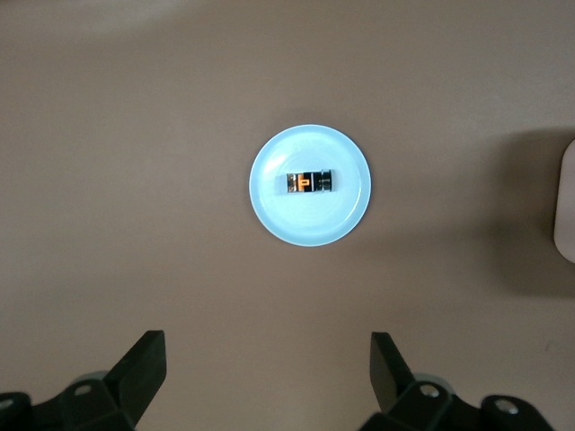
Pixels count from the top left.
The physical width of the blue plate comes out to 186 mm.
